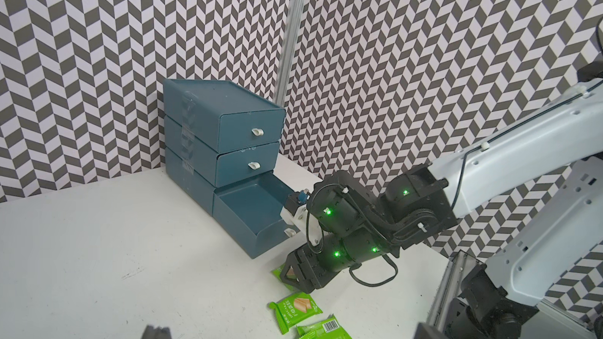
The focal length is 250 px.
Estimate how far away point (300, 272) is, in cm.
41.1
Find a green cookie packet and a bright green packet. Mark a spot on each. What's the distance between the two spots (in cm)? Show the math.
Green cookie packet: at (332, 337), depth ≈ 40.6 cm
Bright green packet: at (297, 307), depth ≈ 43.3 cm
Difference in the image plane ≈ 6.2 cm
Depth difference = 43.3 − 40.6 = 2.7 cm
Straight-line distance = √(difference in the image plane² + depth difference²) = √(6.2² + 2.7²) = 6.8 cm
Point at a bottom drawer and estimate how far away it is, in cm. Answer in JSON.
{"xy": [249, 202], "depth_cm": 65.4}
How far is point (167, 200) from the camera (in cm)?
59.1
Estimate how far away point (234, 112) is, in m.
0.502
